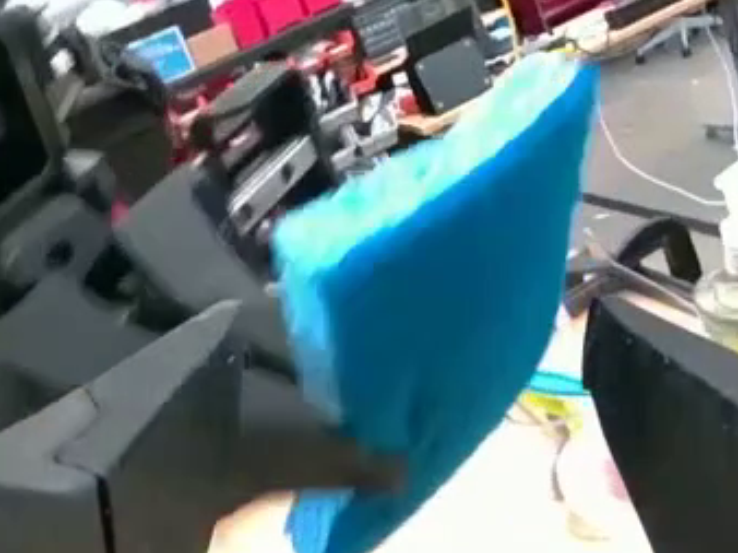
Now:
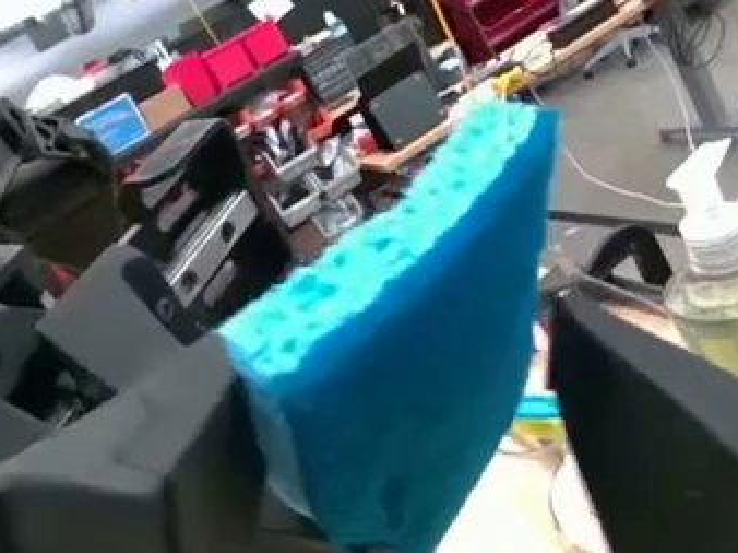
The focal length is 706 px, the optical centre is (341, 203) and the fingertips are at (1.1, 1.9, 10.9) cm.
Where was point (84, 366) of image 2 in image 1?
[146, 269]
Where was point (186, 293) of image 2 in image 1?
[243, 223]
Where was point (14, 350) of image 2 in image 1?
[85, 247]
